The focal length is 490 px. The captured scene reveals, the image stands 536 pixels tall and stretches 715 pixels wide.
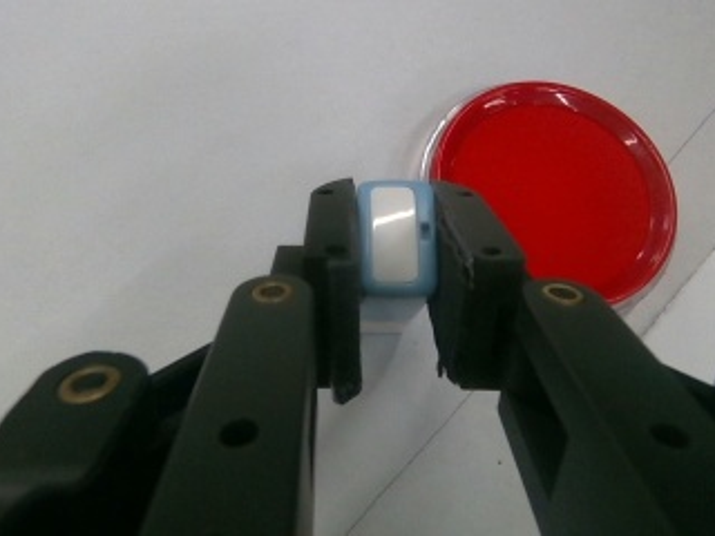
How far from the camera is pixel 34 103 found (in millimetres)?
153

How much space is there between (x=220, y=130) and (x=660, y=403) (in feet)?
0.462

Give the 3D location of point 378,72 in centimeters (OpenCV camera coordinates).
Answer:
(0.7, -6.8, 16.8)

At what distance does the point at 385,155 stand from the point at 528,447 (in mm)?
106

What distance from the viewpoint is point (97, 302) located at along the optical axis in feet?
0.449

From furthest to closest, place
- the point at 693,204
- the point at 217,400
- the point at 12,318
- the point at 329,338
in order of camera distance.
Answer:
the point at 693,204 → the point at 12,318 → the point at 329,338 → the point at 217,400

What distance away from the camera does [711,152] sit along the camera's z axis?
0.557ft

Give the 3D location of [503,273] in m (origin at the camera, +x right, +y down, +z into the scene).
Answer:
(0.025, 0.001, 0.083)

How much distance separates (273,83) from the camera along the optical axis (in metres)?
0.163

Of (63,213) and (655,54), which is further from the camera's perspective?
(655,54)

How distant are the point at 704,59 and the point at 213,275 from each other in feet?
0.644

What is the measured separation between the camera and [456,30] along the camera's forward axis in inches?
6.93

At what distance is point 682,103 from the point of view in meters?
0.175

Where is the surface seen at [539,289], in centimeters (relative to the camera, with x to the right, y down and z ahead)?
(3.0, 0.4, 8.1)

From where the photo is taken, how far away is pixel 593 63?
0.580ft

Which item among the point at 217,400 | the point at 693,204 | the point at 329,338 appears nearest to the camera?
the point at 217,400

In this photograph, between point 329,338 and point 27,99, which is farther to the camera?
point 27,99

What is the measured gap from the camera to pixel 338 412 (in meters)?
0.134

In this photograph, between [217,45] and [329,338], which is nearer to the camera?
[329,338]

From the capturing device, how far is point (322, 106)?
162 mm

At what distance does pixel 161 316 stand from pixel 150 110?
0.068 metres

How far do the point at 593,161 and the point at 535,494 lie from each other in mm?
111
